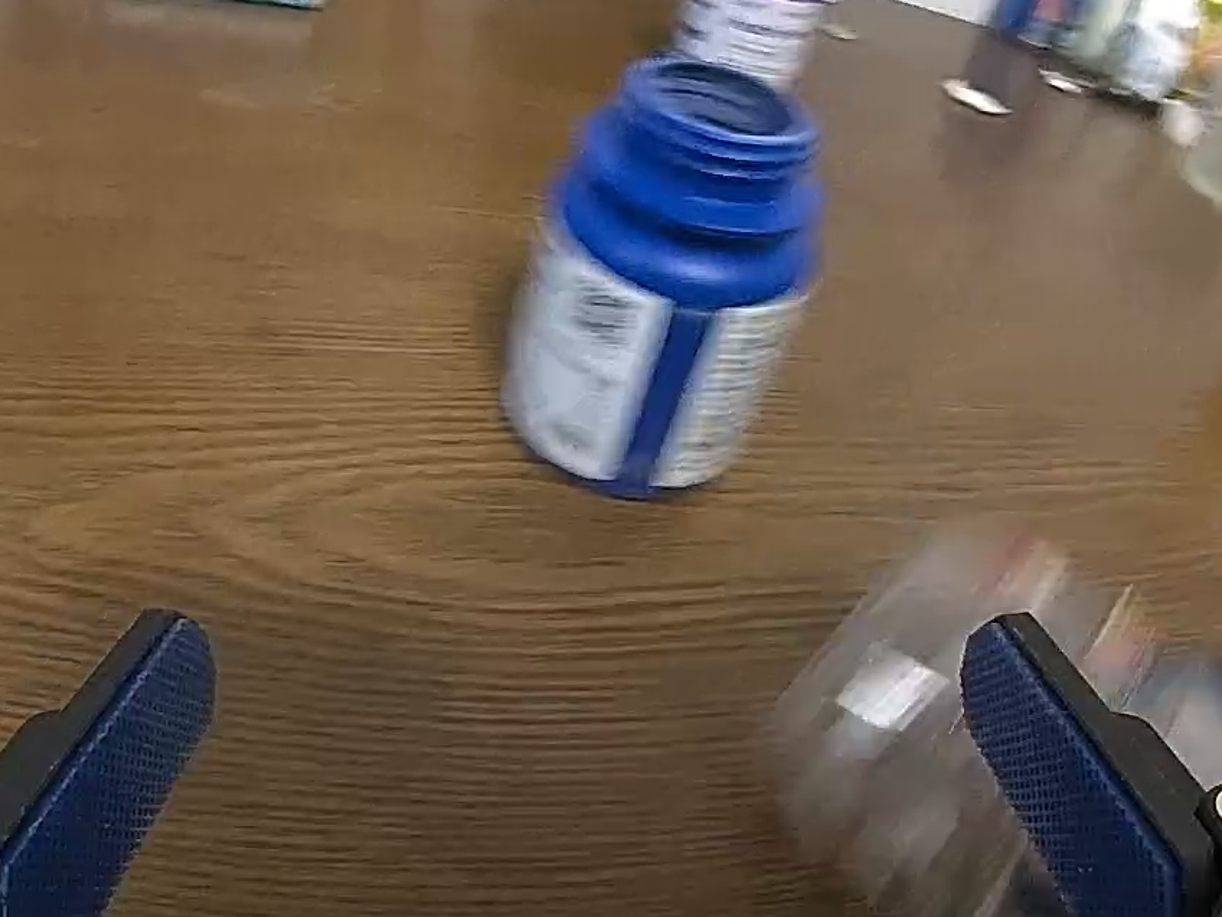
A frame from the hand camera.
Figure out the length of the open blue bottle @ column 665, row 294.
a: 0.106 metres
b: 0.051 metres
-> a
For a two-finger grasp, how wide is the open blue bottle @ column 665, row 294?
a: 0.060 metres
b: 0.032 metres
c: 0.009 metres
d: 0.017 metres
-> a
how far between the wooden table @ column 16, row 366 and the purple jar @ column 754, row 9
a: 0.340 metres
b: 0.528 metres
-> a
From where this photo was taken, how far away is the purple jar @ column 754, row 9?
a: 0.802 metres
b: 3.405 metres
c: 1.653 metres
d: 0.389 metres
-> d
